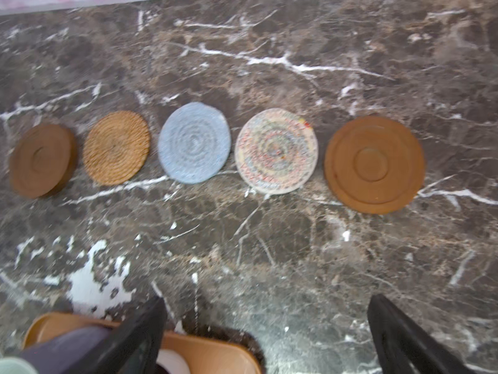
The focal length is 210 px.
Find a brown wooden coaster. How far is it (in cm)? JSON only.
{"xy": [42, 160], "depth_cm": 31.9}
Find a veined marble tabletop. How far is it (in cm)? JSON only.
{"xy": [292, 259], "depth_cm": 24.7}
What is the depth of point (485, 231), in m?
0.223
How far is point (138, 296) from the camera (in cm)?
26.7
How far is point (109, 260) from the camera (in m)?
0.282
